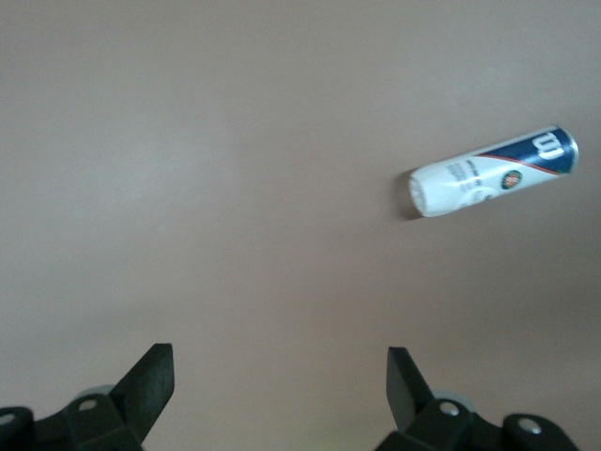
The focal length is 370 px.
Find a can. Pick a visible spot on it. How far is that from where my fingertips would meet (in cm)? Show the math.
Where the fingertips would meet: pixel (280, 367), depth ≈ 16.4 cm
Can: pixel (449, 185), depth ≈ 49.5 cm
Forward = object depth - fingertip depth = 49.5 - 16.4 = 33.1 cm
Right of the fingertips ≈ 20.9 cm
Down from the fingertips ≈ -12.2 cm
Distance = √(forward² + right² + down²) = √(33.1² + 20.9² + (-12.2)²) = 41.0 cm
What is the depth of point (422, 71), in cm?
53.3
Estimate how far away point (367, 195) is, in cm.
56.5
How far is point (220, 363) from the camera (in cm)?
60.6
